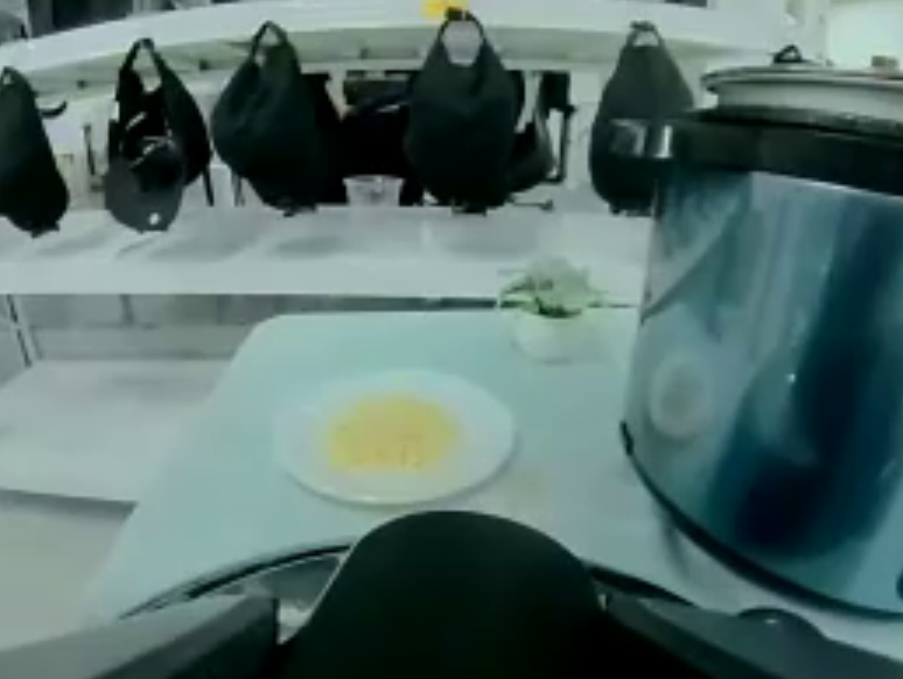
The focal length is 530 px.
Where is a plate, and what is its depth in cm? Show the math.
Position in the image: (383, 435)
Edge pixels: (278, 435), (512, 435)
Apparent size = 512 - 278 = 234 px
True size: about 15.3 cm
Depth = focal length * true size / apparent size = 530 * 15.3 / 234 = 34.7 cm
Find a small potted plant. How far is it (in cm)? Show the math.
Position in the image: (554, 299)
Edge pixels: (533, 268), (577, 356)
Apparent size = sqrt((577 - 533)^2 + (356 - 268)^2) = 98 px
True size: about 8.3 cm
Depth = focal length * true size / apparent size = 530 * 8.3 / 98 = 44.9 cm
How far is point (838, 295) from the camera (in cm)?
15.3
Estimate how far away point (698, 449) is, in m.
0.224
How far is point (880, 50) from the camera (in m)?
3.439
